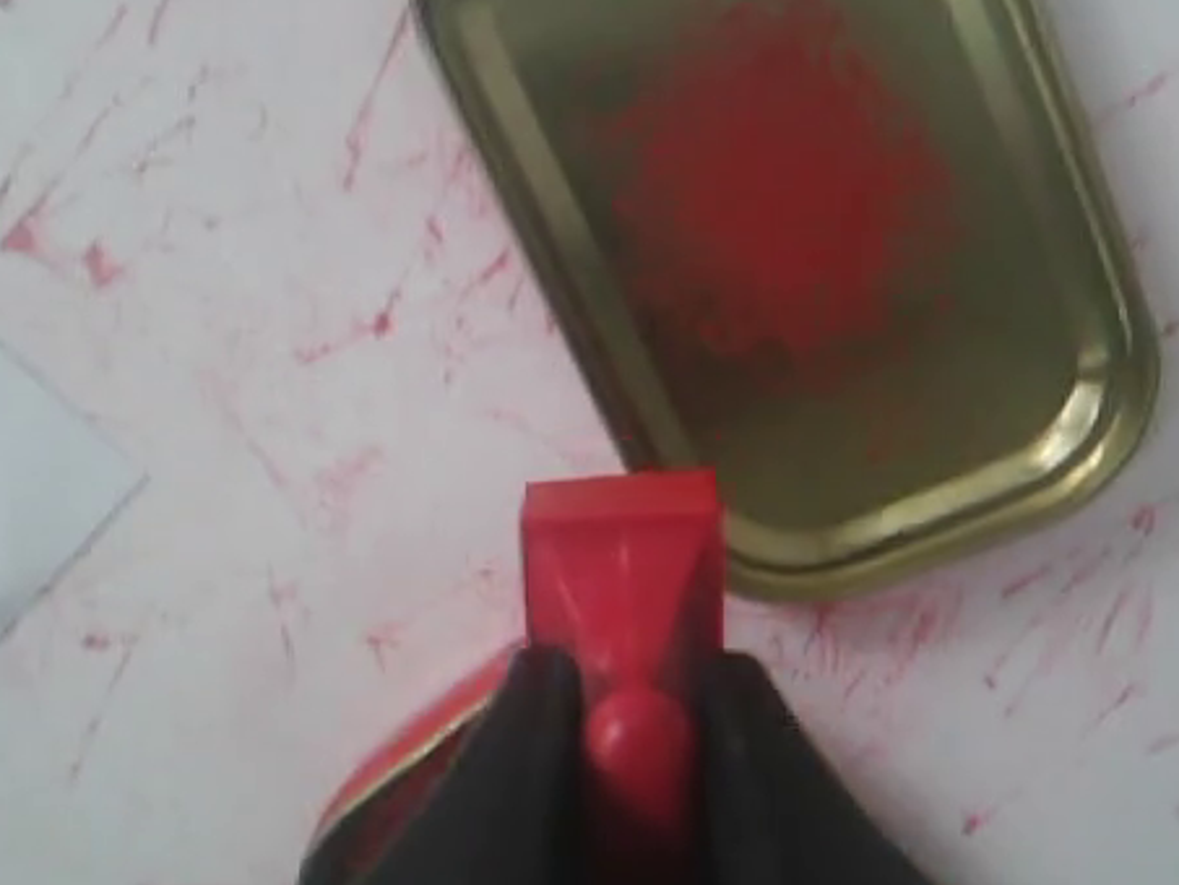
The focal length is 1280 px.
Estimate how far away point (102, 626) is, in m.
0.222
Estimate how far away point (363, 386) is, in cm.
21.1
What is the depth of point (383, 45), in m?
0.198
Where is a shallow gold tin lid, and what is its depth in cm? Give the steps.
Location: (779, 134)
Edge pixels: (543, 282), (1068, 97)
Span in pixels = sqrt((1068 - 543)^2 + (282 - 97)^2) = 557 px
Physical span: about 8.5 cm
Distance from the camera = focal length * physical span / span in pixels = 1280 * 8.5 / 557 = 19.5 cm
